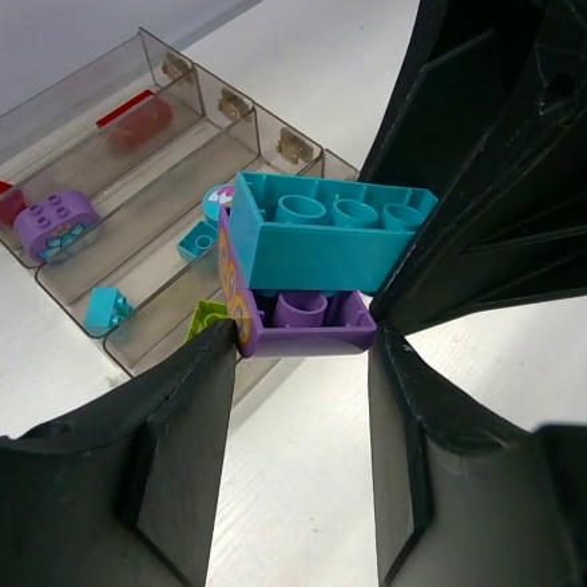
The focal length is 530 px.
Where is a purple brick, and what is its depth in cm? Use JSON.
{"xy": [48, 225], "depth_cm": 40.9}
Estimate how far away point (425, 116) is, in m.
0.152
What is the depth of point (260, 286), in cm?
12.9
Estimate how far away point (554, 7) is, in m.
0.096
